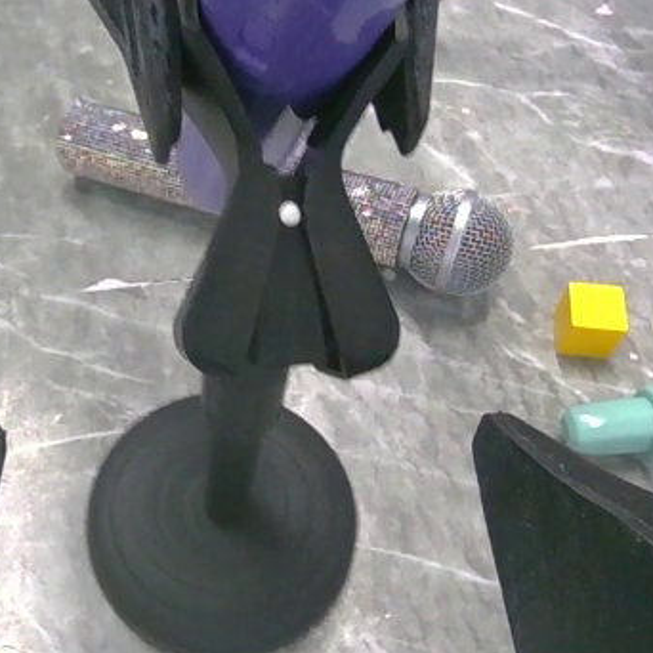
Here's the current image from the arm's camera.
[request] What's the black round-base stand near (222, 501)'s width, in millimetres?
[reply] About 109 millimetres
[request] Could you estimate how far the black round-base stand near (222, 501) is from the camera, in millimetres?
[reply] About 313 millimetres
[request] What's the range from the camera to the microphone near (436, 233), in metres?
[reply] About 0.375 metres
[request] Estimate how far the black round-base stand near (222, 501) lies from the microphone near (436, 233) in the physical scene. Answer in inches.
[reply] About 6.1 inches
